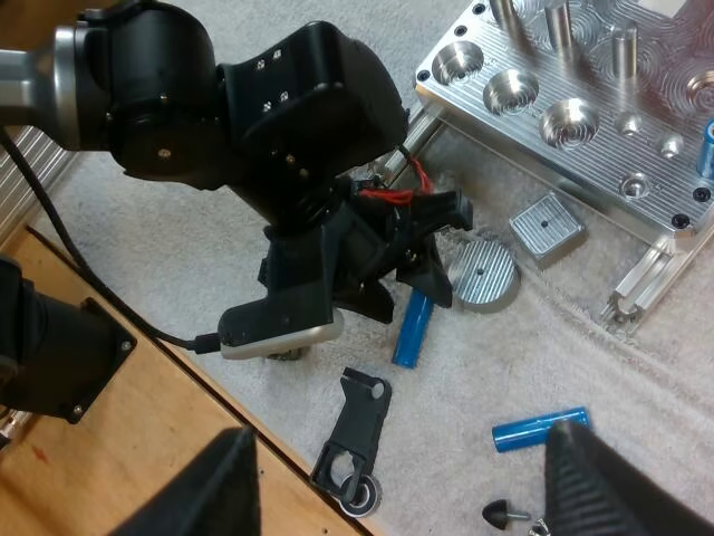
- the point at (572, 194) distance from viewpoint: 19.5 inches
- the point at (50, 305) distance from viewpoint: 22.2 inches
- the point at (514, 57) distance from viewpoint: 20.3 inches
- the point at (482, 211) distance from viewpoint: 21.5 inches
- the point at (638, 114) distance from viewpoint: 18.5 inches
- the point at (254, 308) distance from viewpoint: 14.9 inches
